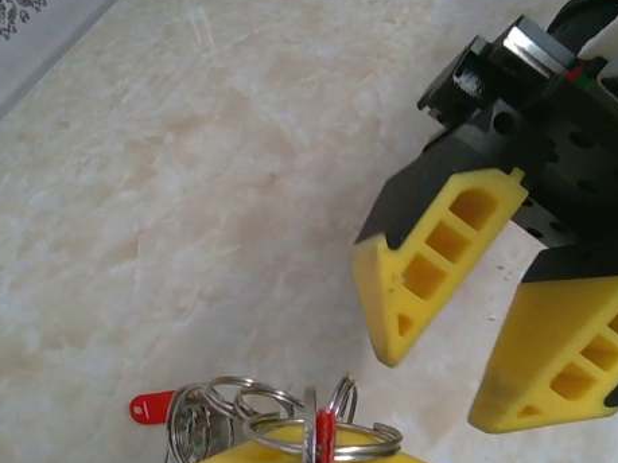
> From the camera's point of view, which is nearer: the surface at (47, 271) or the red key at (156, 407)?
the red key at (156, 407)
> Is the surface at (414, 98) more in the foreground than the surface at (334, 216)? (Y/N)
N
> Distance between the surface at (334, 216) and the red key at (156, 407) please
211 millimetres
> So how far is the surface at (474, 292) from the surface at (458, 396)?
84 millimetres
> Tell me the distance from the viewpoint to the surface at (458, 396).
351 millimetres
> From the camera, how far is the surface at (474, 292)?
398 millimetres
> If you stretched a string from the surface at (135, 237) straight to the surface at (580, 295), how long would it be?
397 millimetres
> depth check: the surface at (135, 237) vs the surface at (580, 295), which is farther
the surface at (135, 237)
